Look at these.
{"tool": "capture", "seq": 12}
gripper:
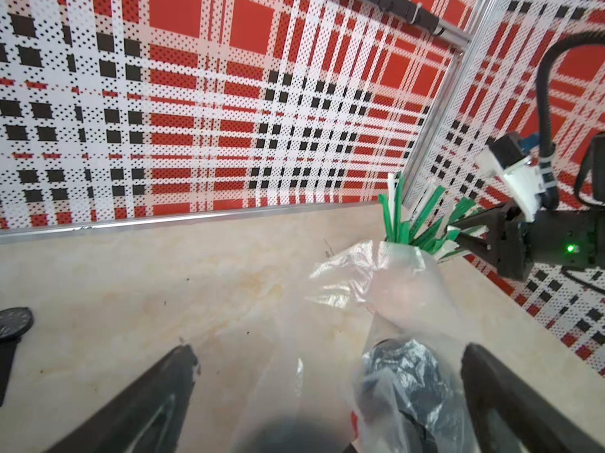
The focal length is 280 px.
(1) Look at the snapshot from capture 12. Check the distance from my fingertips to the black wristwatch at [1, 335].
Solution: 0.42 meters
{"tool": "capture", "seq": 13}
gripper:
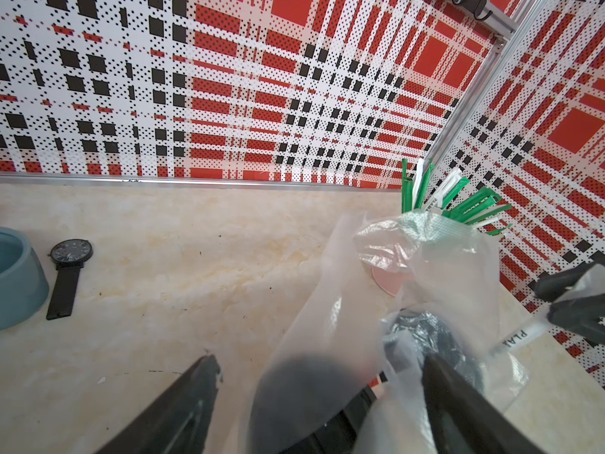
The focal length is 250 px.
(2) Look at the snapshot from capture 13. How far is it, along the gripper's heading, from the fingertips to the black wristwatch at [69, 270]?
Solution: 0.20 meters
